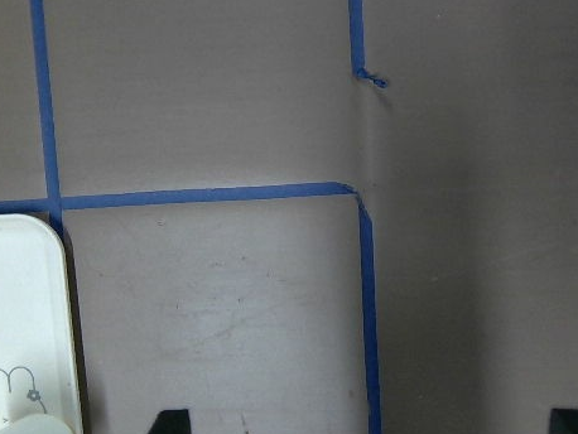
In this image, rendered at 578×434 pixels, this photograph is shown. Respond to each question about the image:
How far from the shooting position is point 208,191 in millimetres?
450

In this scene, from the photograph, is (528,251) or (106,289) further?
(106,289)

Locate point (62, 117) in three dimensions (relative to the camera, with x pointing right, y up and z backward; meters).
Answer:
(-0.171, 0.075, -0.454)

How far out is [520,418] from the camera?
17.62 inches

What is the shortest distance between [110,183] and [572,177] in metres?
0.351

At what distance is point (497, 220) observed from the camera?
1.423 ft

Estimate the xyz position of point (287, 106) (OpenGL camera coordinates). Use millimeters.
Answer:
(-1, 83, -439)

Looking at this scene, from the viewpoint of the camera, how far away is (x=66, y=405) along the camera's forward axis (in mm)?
476

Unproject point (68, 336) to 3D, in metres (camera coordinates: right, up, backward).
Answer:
(-0.170, -0.092, -0.467)

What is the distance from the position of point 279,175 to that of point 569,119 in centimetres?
22.2

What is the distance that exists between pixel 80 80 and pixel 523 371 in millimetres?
406

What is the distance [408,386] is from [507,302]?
0.102m

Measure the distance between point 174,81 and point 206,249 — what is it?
0.423 ft

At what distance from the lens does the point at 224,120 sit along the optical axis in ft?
1.456

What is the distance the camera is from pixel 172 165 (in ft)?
1.479

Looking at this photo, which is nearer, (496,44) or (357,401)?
(496,44)

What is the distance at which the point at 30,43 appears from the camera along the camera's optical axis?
450 millimetres

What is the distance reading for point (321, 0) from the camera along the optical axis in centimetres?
42.9

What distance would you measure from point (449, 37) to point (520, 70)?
0.058m

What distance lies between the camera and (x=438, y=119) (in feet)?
1.411

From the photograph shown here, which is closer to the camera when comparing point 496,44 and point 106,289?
point 496,44
